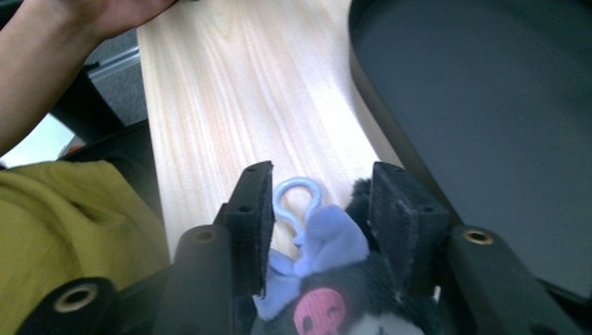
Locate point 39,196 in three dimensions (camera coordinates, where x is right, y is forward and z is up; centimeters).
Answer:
(-19.8, 23.3, -2.3)

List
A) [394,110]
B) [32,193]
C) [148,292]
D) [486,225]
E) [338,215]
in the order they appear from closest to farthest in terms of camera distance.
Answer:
[148,292]
[338,215]
[486,225]
[394,110]
[32,193]

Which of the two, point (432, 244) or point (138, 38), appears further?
point (138, 38)

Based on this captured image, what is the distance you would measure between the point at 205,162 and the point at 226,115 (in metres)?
0.035

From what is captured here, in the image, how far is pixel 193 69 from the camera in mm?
219

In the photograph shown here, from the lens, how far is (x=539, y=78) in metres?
0.170

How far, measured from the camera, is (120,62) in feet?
3.276

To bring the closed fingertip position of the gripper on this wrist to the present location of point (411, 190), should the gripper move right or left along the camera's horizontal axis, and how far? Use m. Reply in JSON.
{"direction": "right", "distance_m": 0.020}

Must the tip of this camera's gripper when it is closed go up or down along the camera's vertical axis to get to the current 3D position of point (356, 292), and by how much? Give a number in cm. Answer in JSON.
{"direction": "down", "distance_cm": 3.7}

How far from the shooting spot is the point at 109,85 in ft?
3.185

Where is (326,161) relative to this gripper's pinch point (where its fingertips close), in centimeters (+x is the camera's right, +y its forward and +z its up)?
(0.9, 6.1, 1.0)

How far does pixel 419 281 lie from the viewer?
0.069m

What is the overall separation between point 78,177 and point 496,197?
317 mm

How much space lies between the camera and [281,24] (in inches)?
8.76

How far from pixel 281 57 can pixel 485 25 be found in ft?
0.434

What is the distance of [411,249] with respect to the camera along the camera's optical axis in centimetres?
6.8

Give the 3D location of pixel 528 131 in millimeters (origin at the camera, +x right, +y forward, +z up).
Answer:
(123, 159, 19)

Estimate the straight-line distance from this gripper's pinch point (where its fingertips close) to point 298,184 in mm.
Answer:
58

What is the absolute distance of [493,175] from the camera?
0.154 meters

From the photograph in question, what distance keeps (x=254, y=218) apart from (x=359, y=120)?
0.122 m

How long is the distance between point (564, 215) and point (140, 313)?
176mm

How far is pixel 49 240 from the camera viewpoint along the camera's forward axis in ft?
0.697

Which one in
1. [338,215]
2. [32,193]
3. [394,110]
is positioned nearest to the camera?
[338,215]

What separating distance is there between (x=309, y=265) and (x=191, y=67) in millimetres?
171

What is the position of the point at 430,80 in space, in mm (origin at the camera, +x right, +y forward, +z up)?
(82, 183, 53)

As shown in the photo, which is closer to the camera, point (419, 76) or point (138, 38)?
point (419, 76)

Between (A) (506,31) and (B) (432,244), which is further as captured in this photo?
(A) (506,31)
